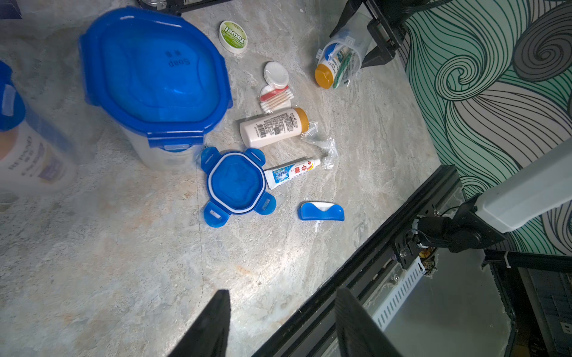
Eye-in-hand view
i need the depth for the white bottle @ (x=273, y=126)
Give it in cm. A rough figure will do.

The camera is 32 centimeters from the white bottle @ (x=273, y=126).

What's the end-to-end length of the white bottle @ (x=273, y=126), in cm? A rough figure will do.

Roughly 12 centimeters at its longest.

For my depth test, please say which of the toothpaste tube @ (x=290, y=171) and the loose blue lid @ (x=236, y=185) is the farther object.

The toothpaste tube, I'd say.

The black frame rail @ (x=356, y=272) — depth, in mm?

That's 370 millimeters.

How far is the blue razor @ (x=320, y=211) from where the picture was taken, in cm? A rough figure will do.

Its depth is about 35 centimeters.

